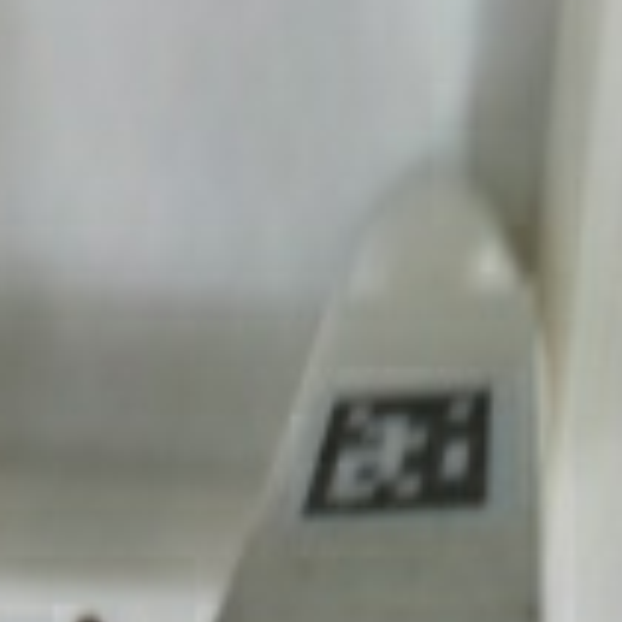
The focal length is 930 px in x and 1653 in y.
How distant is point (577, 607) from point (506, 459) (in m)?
0.064

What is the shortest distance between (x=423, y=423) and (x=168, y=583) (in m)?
0.060

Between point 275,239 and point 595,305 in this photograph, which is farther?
point 275,239

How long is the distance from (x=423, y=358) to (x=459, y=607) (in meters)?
0.039

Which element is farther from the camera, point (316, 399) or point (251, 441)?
point (251, 441)

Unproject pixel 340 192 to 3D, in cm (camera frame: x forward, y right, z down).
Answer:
(17.1, 0.5, -1.2)

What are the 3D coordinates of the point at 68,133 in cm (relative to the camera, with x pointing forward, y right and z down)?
(16.8, -4.1, -1.7)

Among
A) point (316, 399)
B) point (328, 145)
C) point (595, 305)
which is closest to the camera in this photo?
point (316, 399)

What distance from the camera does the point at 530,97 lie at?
16.9 centimetres

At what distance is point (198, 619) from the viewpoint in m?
0.157

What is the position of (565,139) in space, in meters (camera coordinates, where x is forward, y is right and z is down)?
(0.158, 0.044, -0.017)

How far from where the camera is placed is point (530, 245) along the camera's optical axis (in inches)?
6.82

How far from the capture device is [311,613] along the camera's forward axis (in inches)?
3.57

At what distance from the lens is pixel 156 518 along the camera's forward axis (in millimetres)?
167

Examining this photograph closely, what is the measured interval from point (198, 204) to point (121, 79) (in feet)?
0.058

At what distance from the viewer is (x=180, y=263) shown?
0.567ft

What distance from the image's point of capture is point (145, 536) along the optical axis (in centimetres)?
16.3

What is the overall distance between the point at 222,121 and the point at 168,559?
0.043m

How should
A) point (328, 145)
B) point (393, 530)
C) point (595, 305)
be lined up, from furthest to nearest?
point (328, 145), point (595, 305), point (393, 530)

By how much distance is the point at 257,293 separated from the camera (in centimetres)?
17.4

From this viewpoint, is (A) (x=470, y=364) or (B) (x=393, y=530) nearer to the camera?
(B) (x=393, y=530)

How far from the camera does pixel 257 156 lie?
17.0 cm
